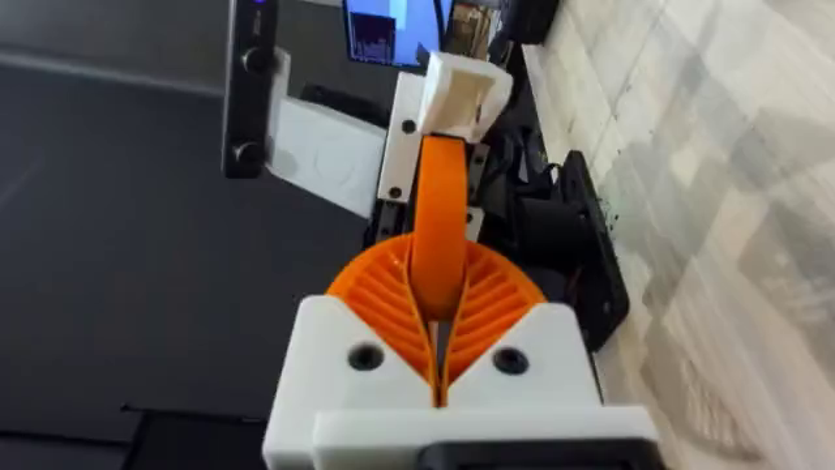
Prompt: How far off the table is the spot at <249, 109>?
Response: Its height is 29 centimetres.

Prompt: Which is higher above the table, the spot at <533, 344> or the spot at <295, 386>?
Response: It's the spot at <295, 386>.

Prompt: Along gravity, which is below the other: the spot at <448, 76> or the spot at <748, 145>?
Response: The spot at <748, 145> is lower.

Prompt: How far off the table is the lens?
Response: It's 19 centimetres up.

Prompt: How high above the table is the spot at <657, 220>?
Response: It's 0 centimetres up.

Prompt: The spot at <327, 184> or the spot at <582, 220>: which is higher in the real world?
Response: The spot at <327, 184> is higher.

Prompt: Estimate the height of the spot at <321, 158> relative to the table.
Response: Its height is 24 centimetres.

